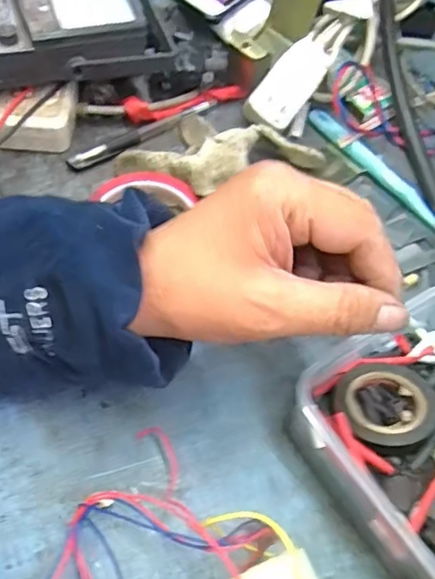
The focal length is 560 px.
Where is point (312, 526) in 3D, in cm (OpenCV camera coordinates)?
(5.7, 14.4, 33.4)

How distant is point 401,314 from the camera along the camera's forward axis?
270 millimetres

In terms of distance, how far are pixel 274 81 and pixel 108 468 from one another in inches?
12.74

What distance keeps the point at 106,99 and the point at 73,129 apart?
0.144 ft

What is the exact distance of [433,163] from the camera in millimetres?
498

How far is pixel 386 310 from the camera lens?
0.875 feet

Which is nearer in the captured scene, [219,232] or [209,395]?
[219,232]

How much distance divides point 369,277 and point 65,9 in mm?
383

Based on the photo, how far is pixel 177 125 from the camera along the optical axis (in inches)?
19.44

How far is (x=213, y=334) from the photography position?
26.4 cm

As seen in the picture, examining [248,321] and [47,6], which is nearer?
[248,321]

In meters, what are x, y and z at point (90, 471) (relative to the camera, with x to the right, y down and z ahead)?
(-0.080, 0.115, 0.333)

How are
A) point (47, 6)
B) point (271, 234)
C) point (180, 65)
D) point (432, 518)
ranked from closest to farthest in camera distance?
point (271, 234) → point (432, 518) → point (47, 6) → point (180, 65)

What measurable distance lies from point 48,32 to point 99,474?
320mm

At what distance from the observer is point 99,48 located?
17.25 inches

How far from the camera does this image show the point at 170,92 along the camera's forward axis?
0.507 metres

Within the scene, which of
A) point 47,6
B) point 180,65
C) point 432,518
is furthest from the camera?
point 180,65

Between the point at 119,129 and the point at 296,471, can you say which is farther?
the point at 119,129

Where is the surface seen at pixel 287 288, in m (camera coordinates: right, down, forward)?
(0.030, 0.001, 0.254)

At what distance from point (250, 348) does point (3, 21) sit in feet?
1.006

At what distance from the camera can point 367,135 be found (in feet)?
1.652

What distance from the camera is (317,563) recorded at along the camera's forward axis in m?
0.323

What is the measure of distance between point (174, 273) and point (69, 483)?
16.0cm
